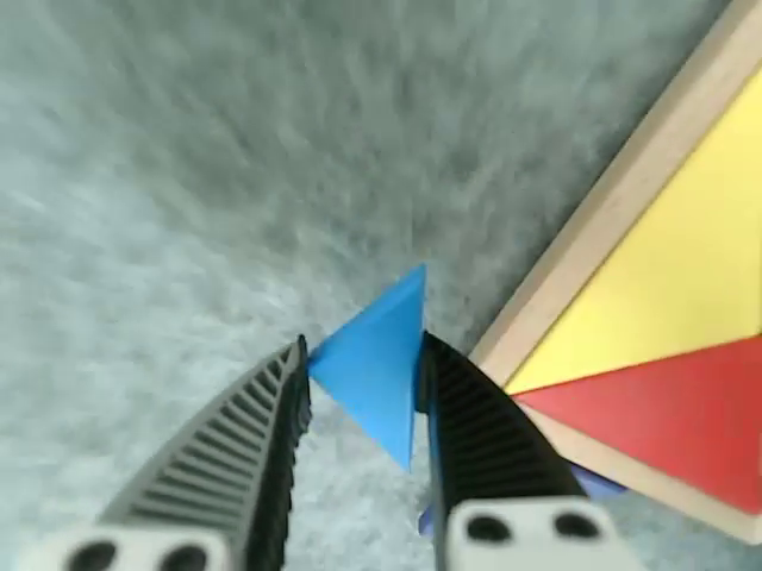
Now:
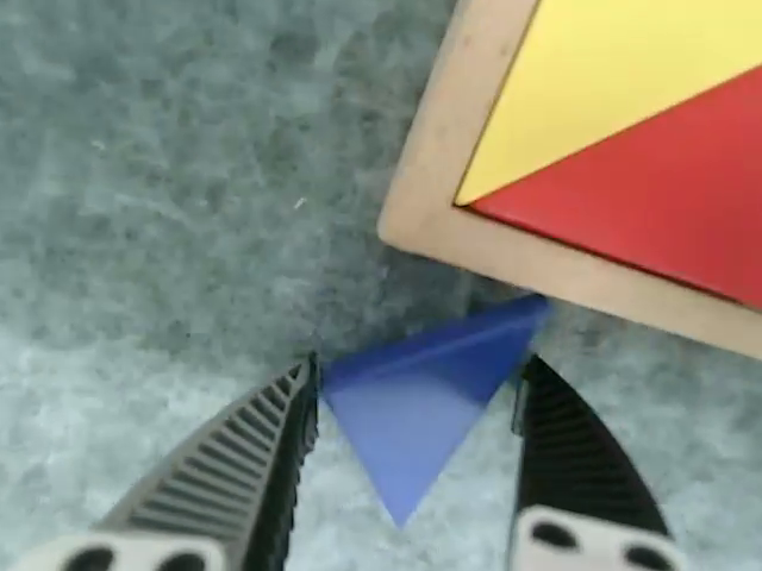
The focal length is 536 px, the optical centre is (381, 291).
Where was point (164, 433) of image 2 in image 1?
hidden
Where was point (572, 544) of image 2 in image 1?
on the gripper
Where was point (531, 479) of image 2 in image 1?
on the gripper
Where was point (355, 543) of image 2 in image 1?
[363, 531]
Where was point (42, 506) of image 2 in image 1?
[124, 439]
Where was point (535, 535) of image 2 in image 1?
on the gripper
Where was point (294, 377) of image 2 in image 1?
on the gripper
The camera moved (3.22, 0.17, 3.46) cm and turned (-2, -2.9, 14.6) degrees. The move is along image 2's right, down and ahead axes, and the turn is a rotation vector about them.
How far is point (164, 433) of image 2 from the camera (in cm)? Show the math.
Same point in image 1: hidden, so can't triangulate
Depth ≈ 13.8 cm
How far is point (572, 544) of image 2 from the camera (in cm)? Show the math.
Same point in image 1: it moves with the camera, so can't triangulate
Depth ≈ 7.2 cm
